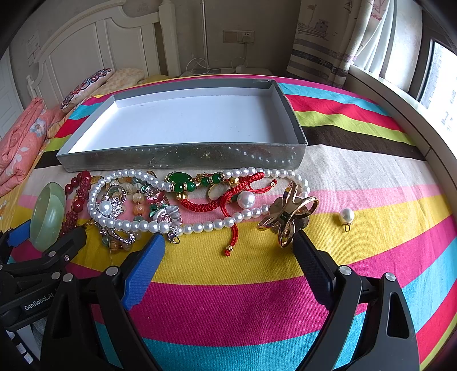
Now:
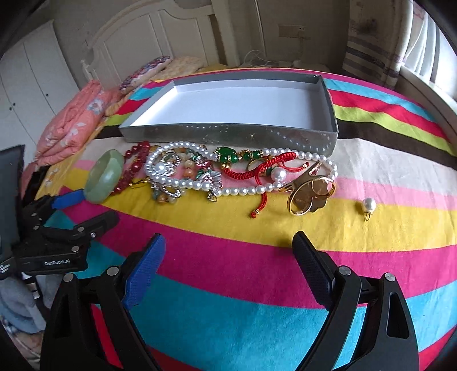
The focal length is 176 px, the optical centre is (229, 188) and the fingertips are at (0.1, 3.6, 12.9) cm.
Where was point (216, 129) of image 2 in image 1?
[164, 151]
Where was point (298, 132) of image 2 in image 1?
[260, 147]
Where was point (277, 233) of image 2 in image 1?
[259, 268]
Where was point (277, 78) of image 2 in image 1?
[226, 85]
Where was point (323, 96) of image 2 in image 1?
[279, 102]
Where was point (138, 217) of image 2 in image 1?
[93, 269]
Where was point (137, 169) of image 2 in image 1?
[79, 209]
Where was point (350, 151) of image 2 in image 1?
[316, 160]
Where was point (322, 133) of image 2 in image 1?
[290, 147]
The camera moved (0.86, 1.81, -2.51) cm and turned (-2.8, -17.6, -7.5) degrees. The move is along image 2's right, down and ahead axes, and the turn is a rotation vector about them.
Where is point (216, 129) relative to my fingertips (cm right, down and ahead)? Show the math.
Same point in image 1: (164, 151)
Lens distortion: too large to triangulate
Depth by eye ≈ 17.5 cm
Right of the camera ≈ -1.4 cm
Down from the camera ≈ -6.1 cm
Offset = (right, down, depth) − fingertips = (-1.4, -6.1, 17.5) − (0.1, 3.6, 12.9) = (-1.5, -9.7, 4.6) cm
Between the fingers? no
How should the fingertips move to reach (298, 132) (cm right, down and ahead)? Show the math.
Same point in image 1: (260, 147)
Lens distortion: too large to triangulate
Depth by eye ≈ 14.5 cm
Right of the camera ≈ 6.2 cm
Down from the camera ≈ -5.0 cm
Offset = (right, down, depth) − fingertips = (6.2, -5.0, 14.5) − (0.1, 3.6, 12.9) = (6.1, -8.6, 1.6) cm
Between the fingers? no
